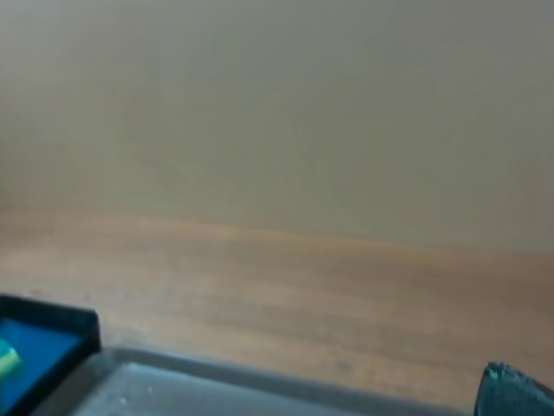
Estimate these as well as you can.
Find the depth of the spot at pixel (263, 85). Roughly is fine. Reply in plain English.
Somewhere near 66 cm.
Depth to the spot at pixel (126, 306), please. Roughly is fine. Reply in plain English.
Roughly 61 cm from the viewpoint.
Of the two, the spot at pixel (178, 224) and the spot at pixel (258, 263), which is closest to the camera? Reply in plain English.
It's the spot at pixel (258, 263).
Based on this photo, what's the distance between the spot at pixel (223, 152) and the spot at pixel (258, 263)? Roughly is fine. Reply in plain English.
Straight line: 17 cm.
Say the depth of the spot at pixel (223, 152). Roughly is fine. Reply in plain English.
It's roughly 73 cm from the lens.
Where along the depth axis is the spot at pixel (309, 40), counting from the camera? Roughly is fine. Reply in plain English.
Its depth is about 62 cm.
Estimate the true distance between the spot at pixel (178, 224) and the spot at pixel (126, 306). Roughly is fine. Reply in plain English.
Best guess: 23 cm.
